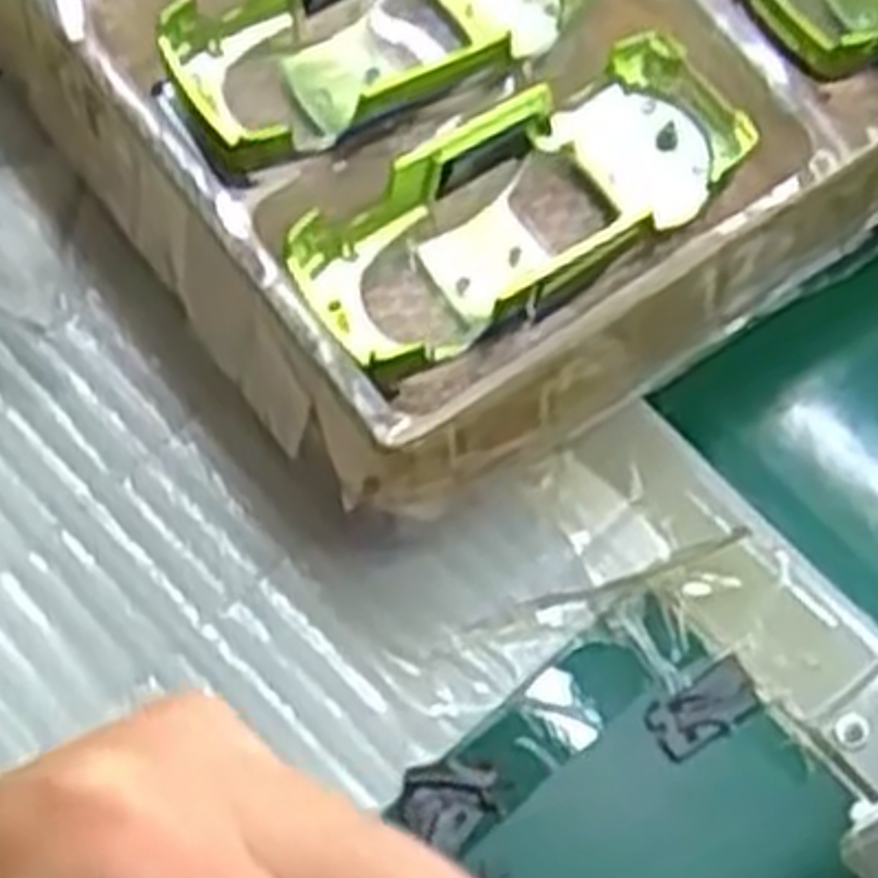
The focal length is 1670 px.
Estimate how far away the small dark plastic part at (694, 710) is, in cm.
50.1
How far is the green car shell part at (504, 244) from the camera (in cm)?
47.6
